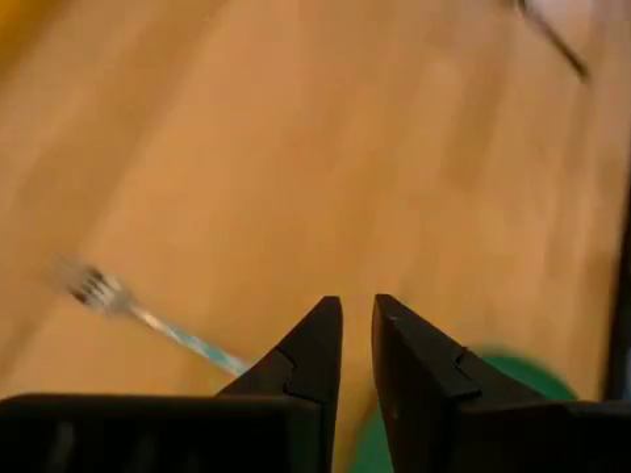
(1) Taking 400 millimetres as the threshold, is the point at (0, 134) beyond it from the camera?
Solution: No.
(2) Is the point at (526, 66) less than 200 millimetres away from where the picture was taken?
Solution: No.
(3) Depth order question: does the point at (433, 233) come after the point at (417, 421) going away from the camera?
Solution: Yes.
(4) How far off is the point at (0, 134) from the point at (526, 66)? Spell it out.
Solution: Four hundred eighty-six millimetres.
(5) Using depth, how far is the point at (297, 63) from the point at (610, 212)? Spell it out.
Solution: Three hundred sixty-three millimetres.
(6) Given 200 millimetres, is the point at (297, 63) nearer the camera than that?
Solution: No.
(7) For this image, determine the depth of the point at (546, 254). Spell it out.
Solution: Four hundred twelve millimetres.
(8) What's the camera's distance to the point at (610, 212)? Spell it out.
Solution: Four hundred fifty-one millimetres.
